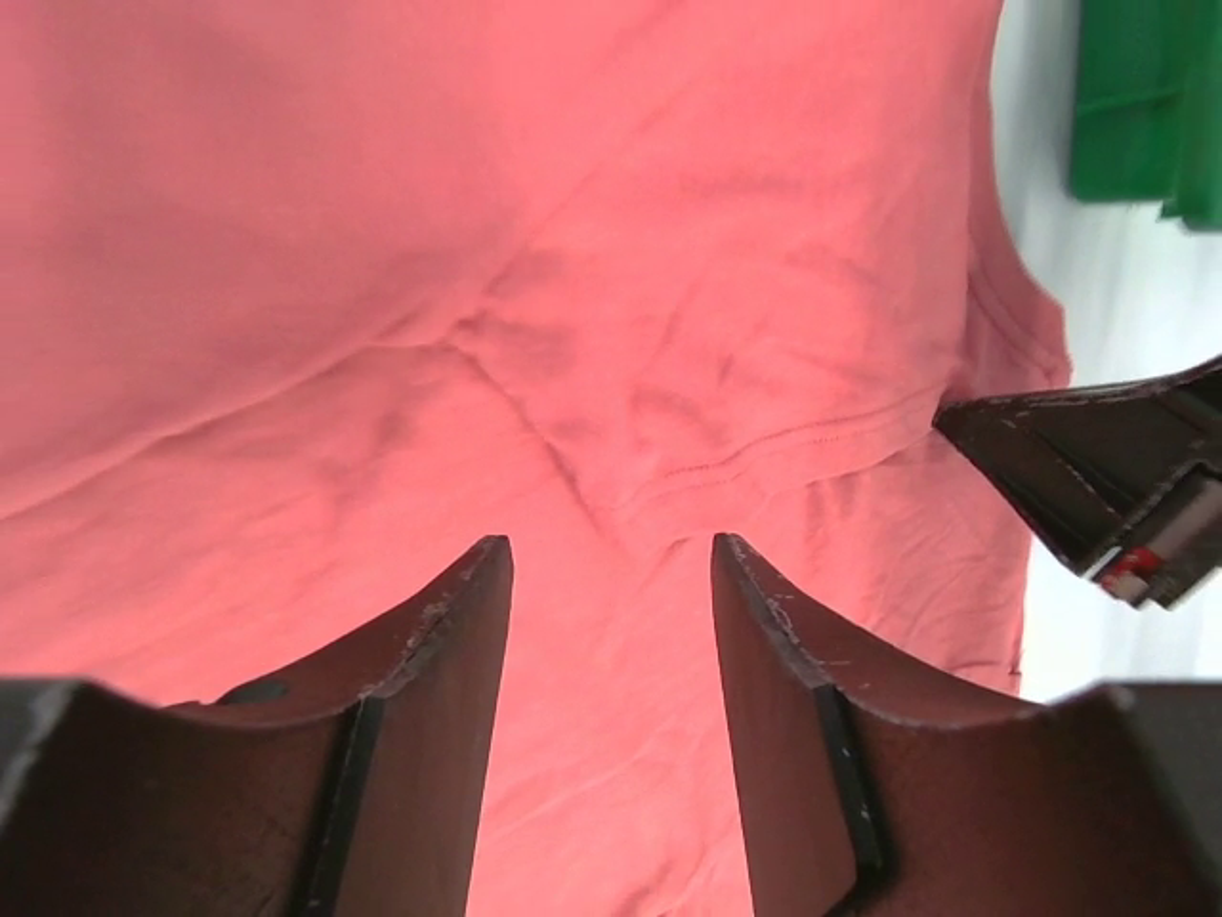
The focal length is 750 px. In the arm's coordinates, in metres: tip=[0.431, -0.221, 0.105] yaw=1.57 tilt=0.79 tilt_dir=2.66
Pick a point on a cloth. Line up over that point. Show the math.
Cloth: pixel (604, 281)
Spot straight below the gripper: (480, 448)
Gap right in the image ≈ 0.039 m
Gap up in the image ≈ 0.050 m
Image right, in the arm's axes = (cos(yaw), sin(yaw)) = (cos(1.57), sin(1.57)) = (0.001, 1.000)
Image up, in the arm's axes = (-sin(yaw), cos(yaw)) = (-1.000, 0.001)
Move = gap right × image right + gap up × image up = 0.039 × (0.001, 1.000) + 0.050 × (-1.000, 0.001) = (-0.050, 0.039) m
Goal = tip + move = (0.431, -0.221) + (-0.050, 0.039) = (0.381, -0.182) m
Length of the move = √((-0.050)² + 0.039²) = 0.063 m
Lined up before the move (within 0.02 m)? 0.063 ≥ 0.02, so no
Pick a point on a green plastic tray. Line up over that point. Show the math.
Green plastic tray: pixel (1148, 113)
Spot straight below the gripper: (480, 448)
Gap right in the image ≈ 0.261 m
Gap up in the image ≈ 0.112 m
Image right, in the arm's axes = (cos(yaw), sin(yaw)) = (cos(1.57), sin(1.57)) = (0.001, 1.000)
Image up, in the arm's axes = (-sin(yaw), cos(yaw)) = (-1.000, 0.001)
Move = gap right × image right + gap up × image up = 0.261 × (0.001, 1.000) + 0.112 × (-1.000, 0.001) = (-0.112, 0.261) m
Goal = tip + move = (0.431, -0.221) + (-0.112, 0.261) = (0.319, 0.040) m
Length of the move = √((-0.112)² + 0.261²) = 0.284 m
Lined up before the move (within 0.02 m)? 0.284 ≥ 0.02, so no
